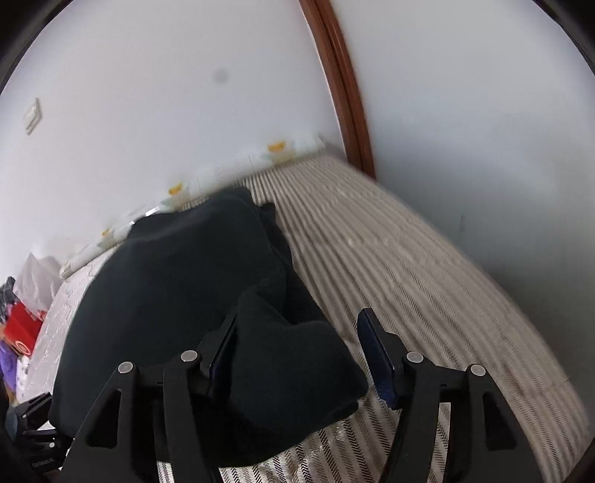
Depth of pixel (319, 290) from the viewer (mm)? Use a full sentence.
Pixel (319, 290) sits 205 mm from the camera.
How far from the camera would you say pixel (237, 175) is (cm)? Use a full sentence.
Pixel (237, 175) sits 45.6 cm from the camera.
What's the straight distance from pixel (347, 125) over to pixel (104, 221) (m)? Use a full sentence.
From pixel (347, 125) to pixel (104, 221) it is 0.661 m.
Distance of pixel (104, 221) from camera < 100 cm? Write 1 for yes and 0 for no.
1
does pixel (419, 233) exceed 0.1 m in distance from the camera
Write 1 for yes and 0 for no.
1
